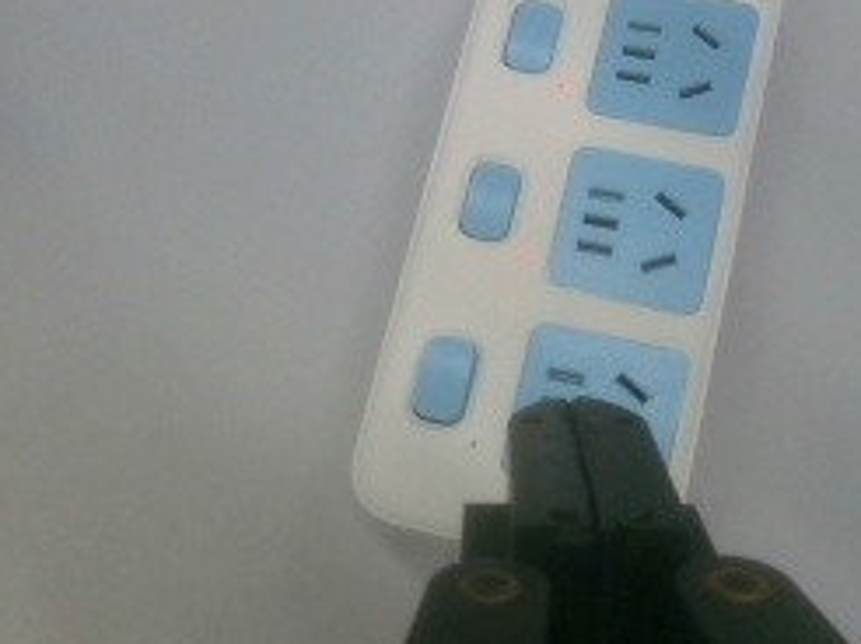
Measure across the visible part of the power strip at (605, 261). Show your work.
Physical size ≈ 7.0 cm
Opposite edges: (419, 224), (724, 286)
Size in pixels = sqrt((724 - 419)^2 + (286 - 224)^2) = 311 px
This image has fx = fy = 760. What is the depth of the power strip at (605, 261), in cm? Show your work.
Distance from the camera = focal length * physical size / size in pixels = 760 * 7.0 / 311 = 17.1 cm
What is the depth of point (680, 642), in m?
0.07
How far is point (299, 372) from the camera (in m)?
0.20
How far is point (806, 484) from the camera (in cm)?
18.6
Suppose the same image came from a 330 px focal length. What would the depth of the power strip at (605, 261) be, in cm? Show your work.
Distance from the camera = focal length * physical size / size in pixels = 330 * 7.0 / 311 = 7.4 cm
